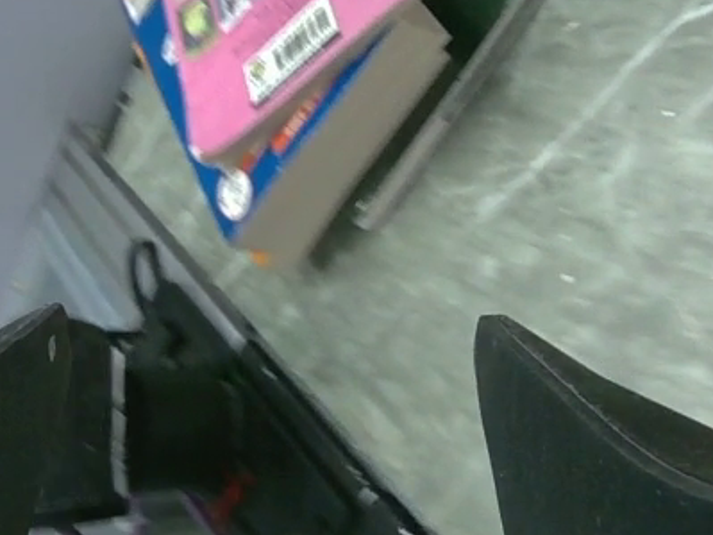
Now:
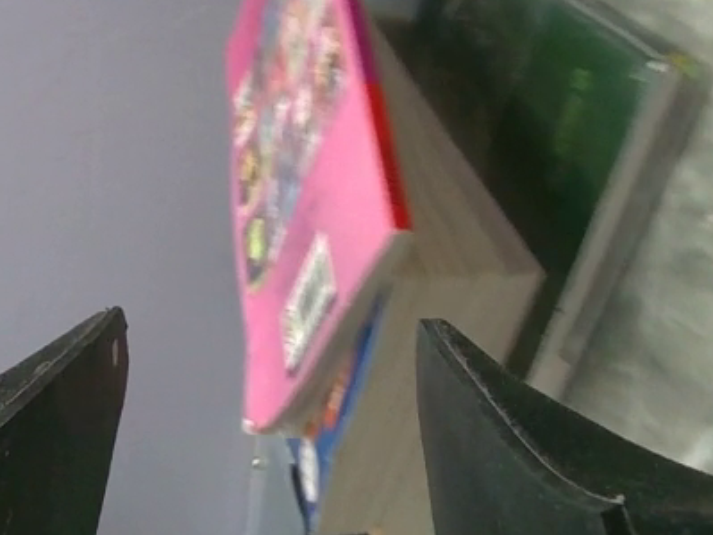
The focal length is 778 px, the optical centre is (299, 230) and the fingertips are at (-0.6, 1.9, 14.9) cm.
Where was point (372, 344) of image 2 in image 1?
[356, 75]
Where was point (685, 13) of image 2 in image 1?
out of view
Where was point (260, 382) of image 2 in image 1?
[206, 121]
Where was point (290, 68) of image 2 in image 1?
out of view
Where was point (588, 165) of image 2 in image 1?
out of view
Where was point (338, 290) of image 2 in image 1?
[343, 29]
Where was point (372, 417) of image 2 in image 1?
[334, 145]
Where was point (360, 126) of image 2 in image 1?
out of view
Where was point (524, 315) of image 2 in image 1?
[425, 88]
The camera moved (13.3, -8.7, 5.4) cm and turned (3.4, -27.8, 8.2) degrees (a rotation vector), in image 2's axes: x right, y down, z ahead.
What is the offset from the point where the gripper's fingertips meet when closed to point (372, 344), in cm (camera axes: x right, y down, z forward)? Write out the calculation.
Same point in image 1: (356, 75)
Lens distortion: small
With the camera's turn undone = (356, 75) rotated by (-3.4, 27.8, -8.2) degrees = (755, 64)
Disparity in x = 755 − 372 = 383 px
Pixels from centre = 755 − 299 = 456 px
Depth = (focal length × move right − pixels from centre × move ahead) ÷ disparity = (778 × 13.3 − 456 × 5.4) ÷ 383 = (10347.4 − 2462.4) ÷ 383 = 7885 ÷ 383 = 20.6 cm
Right of the camera = (x − centre x) × depth ÷ focal length = (372 − 299) × 20.6 ÷ 778 = 1.9 cm
Down from the camera = (y − centre y) × depth ÷ focal length = (344 − 230) × 20.6 ÷ 778 = 3.0 cm
Offset = (right, down, depth) − fingertips = (1.9, 3.0, 20.6) − (-0.6, 1.9, 14.9) = (2.5, 1.1, 5.7) cm
Is that point where the fingertips would close? no
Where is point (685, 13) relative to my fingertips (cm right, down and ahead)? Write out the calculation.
Same point in image 1: out of view, so can't triangulate
Depth ≈ 18.3 cm
Right of the camera ≈ 9.2 cm
Down from the camera ≈ -5.2 cm
Offset = (right, down, depth) − fingertips = (9.2, -5.2, 18.3) − (-0.6, 1.9, 14.9) = (9.8, -7.1, 3.4) cm
Is that point where the fingertips would close? no
